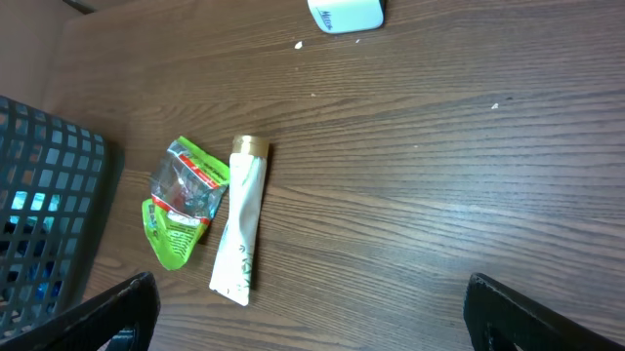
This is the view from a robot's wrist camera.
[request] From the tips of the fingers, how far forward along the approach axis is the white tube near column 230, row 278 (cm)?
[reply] That'd be 24 cm.
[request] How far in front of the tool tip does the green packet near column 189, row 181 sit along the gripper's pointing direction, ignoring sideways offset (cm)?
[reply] Around 34 cm to go.
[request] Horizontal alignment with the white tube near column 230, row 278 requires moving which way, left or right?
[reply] Left, I think.
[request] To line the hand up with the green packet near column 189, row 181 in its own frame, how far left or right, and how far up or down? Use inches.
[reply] Go 7 in left and 5 in down.
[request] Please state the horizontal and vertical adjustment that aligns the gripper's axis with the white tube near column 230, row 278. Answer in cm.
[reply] Shift 10 cm left and 22 cm down.
